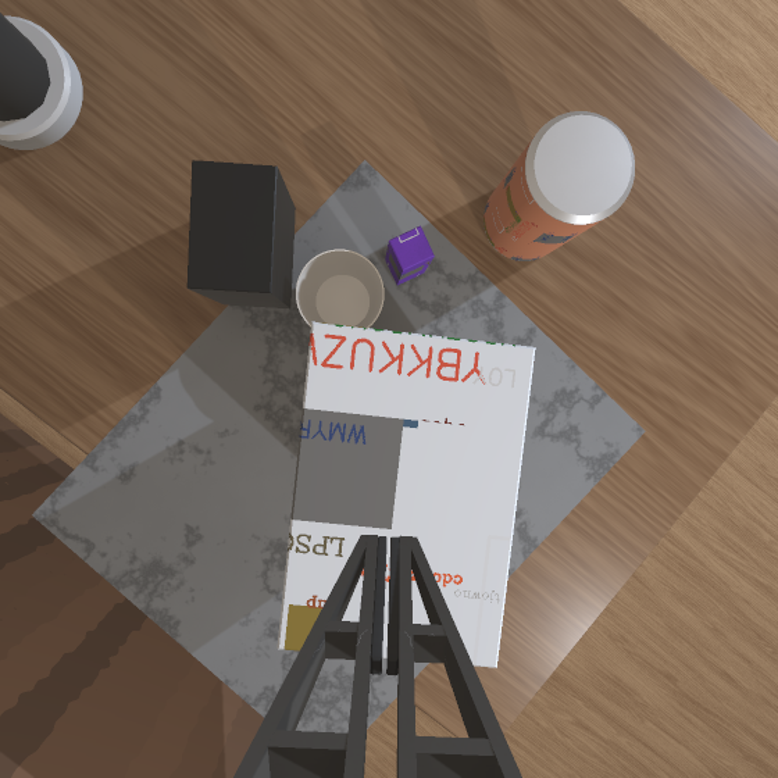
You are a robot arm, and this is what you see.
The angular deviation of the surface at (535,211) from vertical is 1 deg.
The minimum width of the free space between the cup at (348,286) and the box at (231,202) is 0.010 m.
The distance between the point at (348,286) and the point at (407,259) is 0.079 m.
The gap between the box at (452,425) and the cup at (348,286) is 0.005 m.
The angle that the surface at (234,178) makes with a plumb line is 90 deg.
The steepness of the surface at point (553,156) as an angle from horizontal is 0 deg.
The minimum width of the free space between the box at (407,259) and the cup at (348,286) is 0.014 m.
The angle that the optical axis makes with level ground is 87 deg.
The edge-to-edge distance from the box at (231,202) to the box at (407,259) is 0.073 m.
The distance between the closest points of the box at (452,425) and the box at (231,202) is 0.051 m.
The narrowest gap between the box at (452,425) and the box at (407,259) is 0.054 m.
